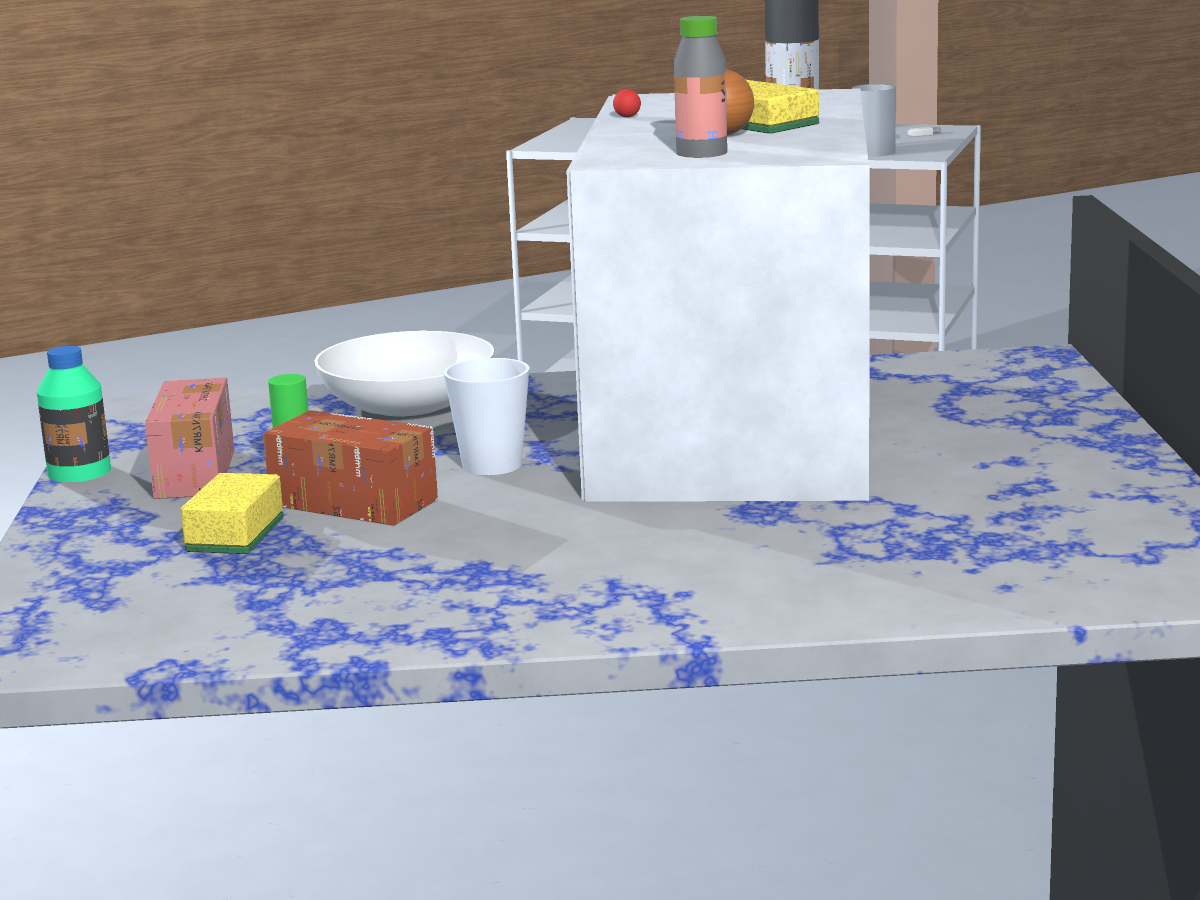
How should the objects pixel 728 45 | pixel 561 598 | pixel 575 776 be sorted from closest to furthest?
pixel 561 598 < pixel 575 776 < pixel 728 45

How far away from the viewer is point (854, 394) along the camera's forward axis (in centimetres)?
172.8

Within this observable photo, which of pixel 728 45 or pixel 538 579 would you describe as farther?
pixel 728 45

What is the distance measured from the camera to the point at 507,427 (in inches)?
72.51

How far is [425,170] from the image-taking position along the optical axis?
531.2cm

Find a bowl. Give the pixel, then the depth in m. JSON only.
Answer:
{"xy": [397, 364], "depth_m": 2.124}

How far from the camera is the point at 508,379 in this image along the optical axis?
5.980 feet

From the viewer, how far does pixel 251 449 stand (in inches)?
76.87

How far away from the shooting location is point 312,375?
472.9 centimetres

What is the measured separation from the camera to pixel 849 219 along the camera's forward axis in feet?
5.515

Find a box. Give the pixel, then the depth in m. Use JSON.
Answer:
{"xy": [353, 466], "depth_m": 1.747}

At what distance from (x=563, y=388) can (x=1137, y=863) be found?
0.729 metres

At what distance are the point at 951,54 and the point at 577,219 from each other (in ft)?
14.528

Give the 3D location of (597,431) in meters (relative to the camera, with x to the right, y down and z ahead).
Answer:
(-0.002, -0.016, 1.761)

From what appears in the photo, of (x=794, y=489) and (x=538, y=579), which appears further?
(x=794, y=489)

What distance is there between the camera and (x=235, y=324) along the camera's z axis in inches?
203.83

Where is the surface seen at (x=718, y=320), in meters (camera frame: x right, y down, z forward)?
(0.098, -0.107, 1.719)

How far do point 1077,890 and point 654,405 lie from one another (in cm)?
87.1

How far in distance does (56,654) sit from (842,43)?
14.878 ft
